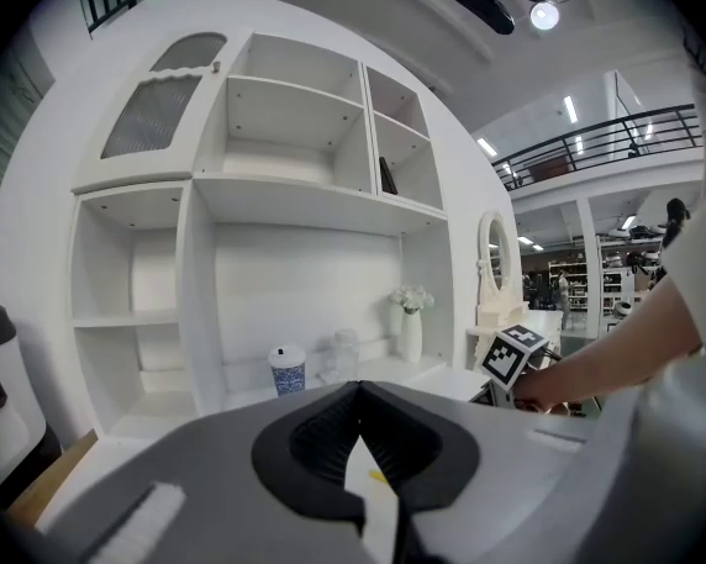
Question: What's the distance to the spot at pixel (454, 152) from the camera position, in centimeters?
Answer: approx. 110.4 centimetres

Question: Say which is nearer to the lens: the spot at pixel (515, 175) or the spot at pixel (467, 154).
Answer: the spot at pixel (467, 154)

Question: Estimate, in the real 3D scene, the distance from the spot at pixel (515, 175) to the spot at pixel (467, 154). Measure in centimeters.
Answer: approx. 343.6 centimetres

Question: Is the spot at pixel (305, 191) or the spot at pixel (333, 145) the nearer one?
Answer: the spot at pixel (305, 191)

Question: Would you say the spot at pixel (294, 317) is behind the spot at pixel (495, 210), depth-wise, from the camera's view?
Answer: nope

